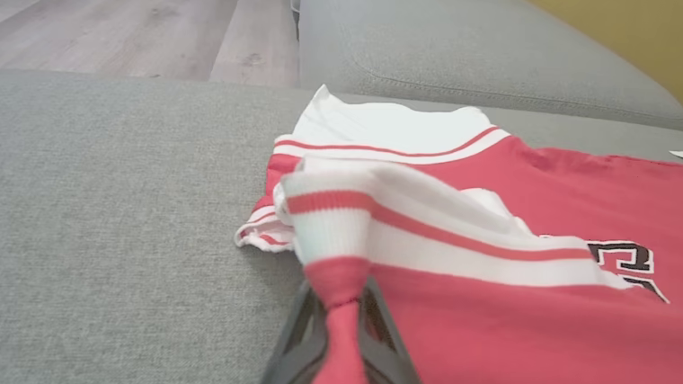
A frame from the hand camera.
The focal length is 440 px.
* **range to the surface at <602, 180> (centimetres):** 30.0
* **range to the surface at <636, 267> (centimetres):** 22.6
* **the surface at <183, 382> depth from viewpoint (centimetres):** 14.4
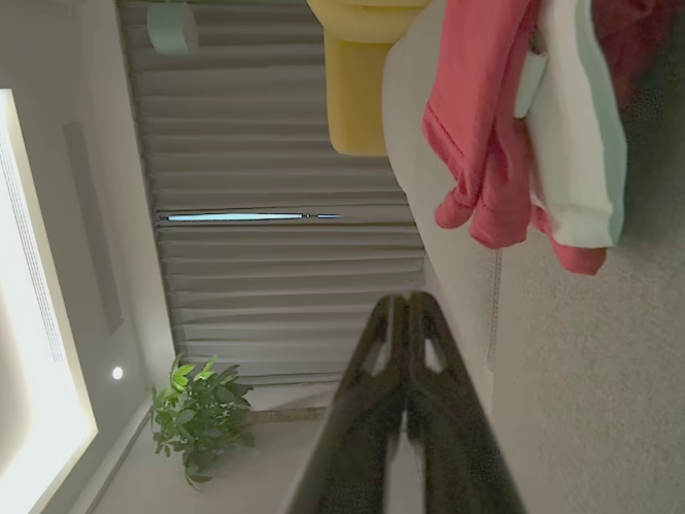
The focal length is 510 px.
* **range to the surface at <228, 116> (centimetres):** 371.1
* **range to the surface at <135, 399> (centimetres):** 426.4
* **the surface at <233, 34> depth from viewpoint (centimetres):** 353.6
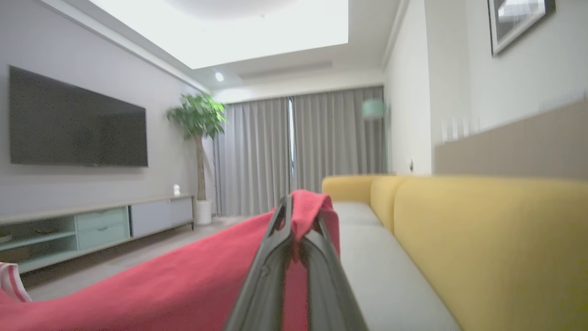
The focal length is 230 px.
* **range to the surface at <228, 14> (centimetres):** 235.2
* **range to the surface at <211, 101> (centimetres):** 329.1
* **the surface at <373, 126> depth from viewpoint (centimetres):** 354.5
